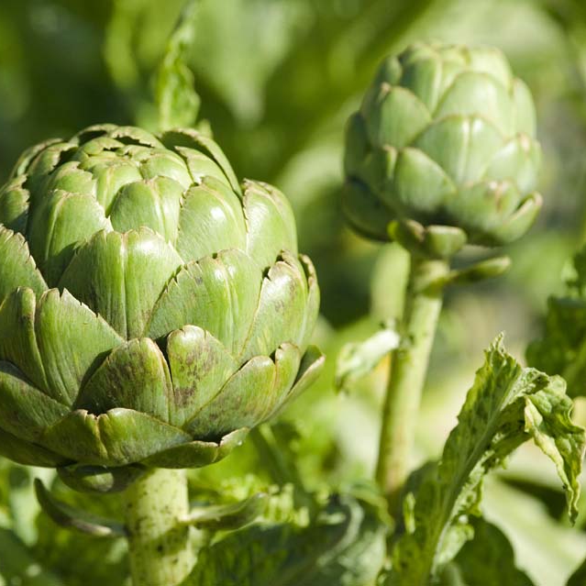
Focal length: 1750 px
Who's closer to the camera, the artichoke stem at (408, 374) or the artichoke at (127, 306)? Answer: The artichoke
Tell me the distance from the viewpoint to the point at (177, 419). Report lengths in centimetres. Answer: 50.1 cm
What is the true 3D distance from the point at (177, 419) to the point at (67, 311), in centimetres? Answer: 4.4 cm
what is distance of the point at (508, 398) to the camera
Report lengths in centimetres. Answer: 51.5 cm
How much distance lies between the artichoke at (127, 306) and the artichoke stem at (408, 374), point to point, in centimetres? Answer: 15.5 cm
